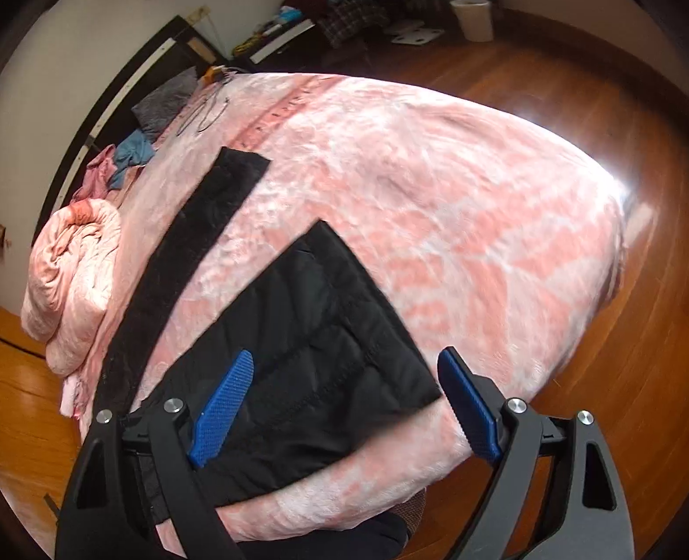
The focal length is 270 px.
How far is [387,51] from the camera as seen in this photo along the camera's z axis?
4.093 feet

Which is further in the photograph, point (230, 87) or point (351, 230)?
point (230, 87)

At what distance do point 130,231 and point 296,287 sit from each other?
0.853 metres

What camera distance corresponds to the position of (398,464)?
16.8 centimetres

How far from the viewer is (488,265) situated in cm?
19.0

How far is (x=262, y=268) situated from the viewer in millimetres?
303

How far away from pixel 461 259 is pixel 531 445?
170mm

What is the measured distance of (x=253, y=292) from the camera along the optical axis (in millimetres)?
273

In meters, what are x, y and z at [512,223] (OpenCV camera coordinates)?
(0.140, -0.048, 0.191)

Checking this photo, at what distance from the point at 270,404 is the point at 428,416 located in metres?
0.133

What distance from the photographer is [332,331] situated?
214 mm

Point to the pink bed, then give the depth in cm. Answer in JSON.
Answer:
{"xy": [477, 212], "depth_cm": 21.0}

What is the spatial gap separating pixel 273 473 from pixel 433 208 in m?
0.281

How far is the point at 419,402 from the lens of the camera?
0.172m

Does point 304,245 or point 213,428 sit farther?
point 304,245

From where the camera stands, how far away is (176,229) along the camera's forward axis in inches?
17.12

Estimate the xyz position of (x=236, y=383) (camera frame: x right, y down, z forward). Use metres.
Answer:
(-0.042, 0.040, 0.094)

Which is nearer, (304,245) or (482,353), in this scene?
(482,353)
